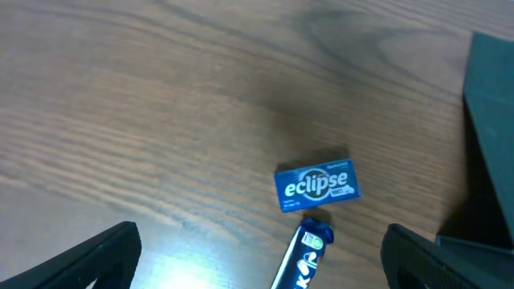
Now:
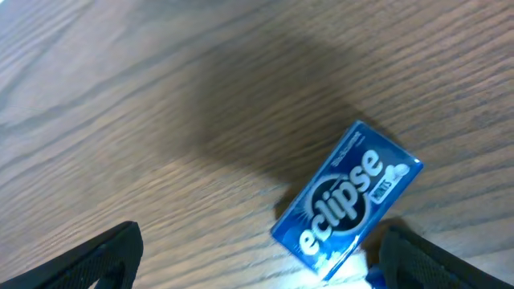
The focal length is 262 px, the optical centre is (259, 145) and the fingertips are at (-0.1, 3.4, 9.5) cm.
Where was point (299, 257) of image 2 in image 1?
[280, 193]
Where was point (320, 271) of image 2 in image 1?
[284, 205]
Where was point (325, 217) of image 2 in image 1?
[306, 184]
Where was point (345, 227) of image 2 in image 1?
[311, 195]
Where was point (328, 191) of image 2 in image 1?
[316, 175]
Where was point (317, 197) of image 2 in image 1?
[309, 174]
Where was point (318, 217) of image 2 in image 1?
[303, 182]
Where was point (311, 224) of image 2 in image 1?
[297, 183]
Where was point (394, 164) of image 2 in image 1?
[350, 186]
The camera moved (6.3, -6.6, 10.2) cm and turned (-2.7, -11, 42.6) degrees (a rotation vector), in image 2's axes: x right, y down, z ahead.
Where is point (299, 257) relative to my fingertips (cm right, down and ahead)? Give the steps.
In image 1: (280, 193)
Lens distortion: small
Corrected for the turn = (280, 193) rotated by (2.7, 11, -42.6) degrees = (351, 137)
Disparity in y = 137 - 257 = -120 px
Pixels from centre = 137 - 145 = -8 px
Depth = (focal length * move down - pixels from centre * move ahead) / disparity = (262 * (-6.6) - (-8) * 10.2) / (-120) = (-1729.2 - (-81.6)) / (-120) = -1647.6 / (-120) = 13.7 cm
Right of the camera = (x - centre x) * depth / focal length = (299 - 259) * 13.7 / 262 = 2.1 cm
Down from the camera = (y - centre y) * depth / focal length = (257 - 145) * 13.7 / 262 = 5.9 cm
Offset = (right, down, depth) - fingertips = (2.1, 5.9, 13.7) - (-0.1, 3.4, 9.5) = (2.2, 2.5, 4.2) cm
Between the fingers? no
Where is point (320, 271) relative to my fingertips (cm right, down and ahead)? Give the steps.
In image 1: (284, 205)
Lens distortion: small
Corrected for the turn = (284, 205) rotated by (2.7, 11, -42.6) degrees = (363, 143)
Disparity in y = 143 - 271 = -128 px
Pixels from centre = 143 - 145 = -2 px
Depth = (focal length * move down - pixels from centre * move ahead) / disparity = (262 * (-6.6) - (-2) * 10.2) / (-128) = (-1729.2 - (-20.4)) / (-128) = -1708.8 / (-128) = 13.3 cm
Right of the camera = (x - centre x) * depth / focal length = (320 - 259) * 13.3 / 262 = 3.1 cm
Down from the camera = (y - centre y) * depth / focal length = (271 - 145) * 13.3 / 262 = 6.4 cm
Offset = (right, down, depth) - fingertips = (3.1, 6.4, 13.3) - (-0.1, 3.4, 9.5) = (3.2, 3.0, 3.8) cm
Between the fingers? no
